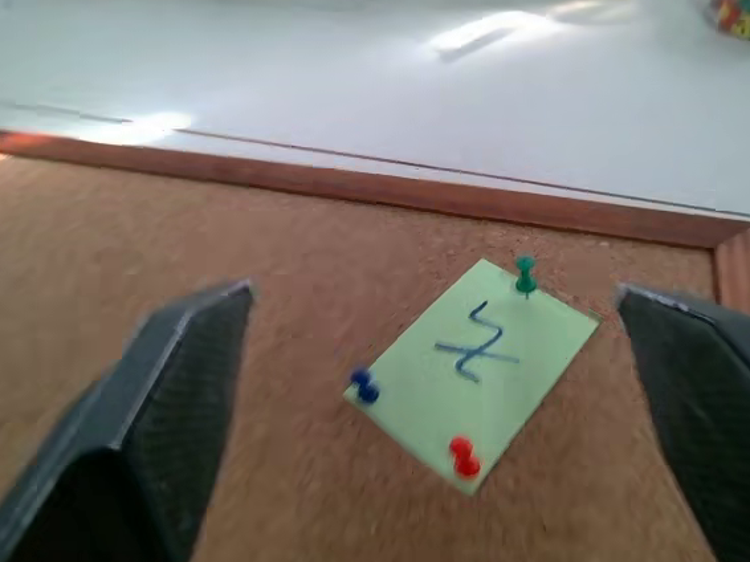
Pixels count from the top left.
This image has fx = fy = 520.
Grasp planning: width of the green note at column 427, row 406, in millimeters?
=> 50 millimeters
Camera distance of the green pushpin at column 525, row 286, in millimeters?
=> 193 millimeters
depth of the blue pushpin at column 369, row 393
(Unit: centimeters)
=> 17.1 centimeters
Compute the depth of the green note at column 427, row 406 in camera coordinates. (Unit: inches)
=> 6.6 inches
